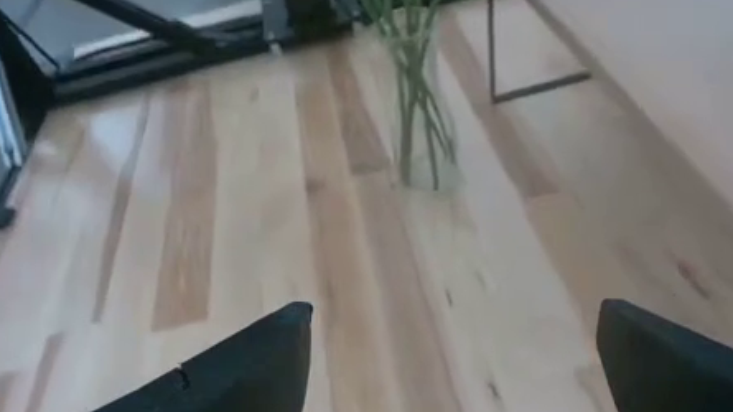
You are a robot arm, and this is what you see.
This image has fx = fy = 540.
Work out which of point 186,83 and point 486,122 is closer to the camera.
point 486,122
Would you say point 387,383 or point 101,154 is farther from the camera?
point 101,154
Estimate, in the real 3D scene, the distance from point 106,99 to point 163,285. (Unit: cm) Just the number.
36.3
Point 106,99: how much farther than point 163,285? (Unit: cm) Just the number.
25.6
